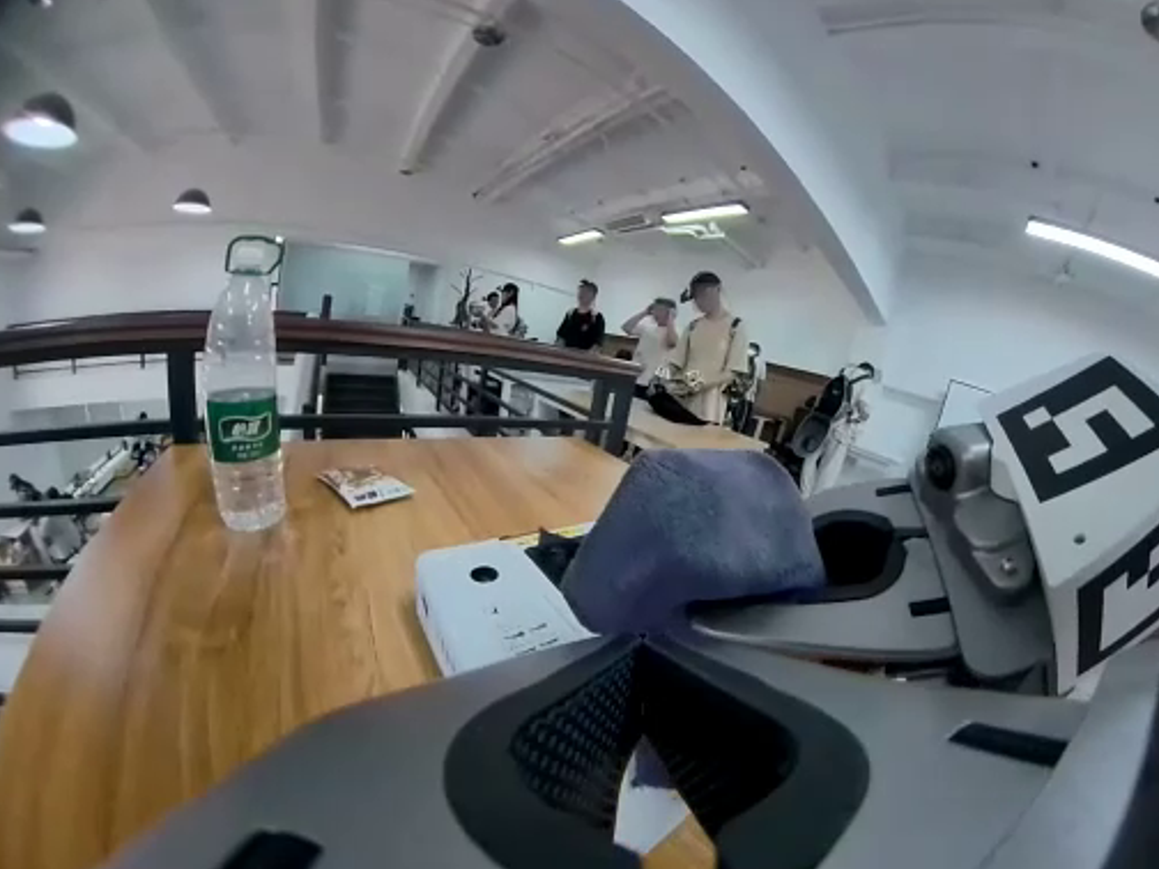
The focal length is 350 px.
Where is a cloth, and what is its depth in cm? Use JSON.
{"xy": [693, 525], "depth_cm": 11.1}
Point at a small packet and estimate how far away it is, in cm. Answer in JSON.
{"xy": [357, 486], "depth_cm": 42.7}
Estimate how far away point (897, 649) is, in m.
0.09
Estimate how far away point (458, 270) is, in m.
4.67
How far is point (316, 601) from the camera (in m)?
0.26
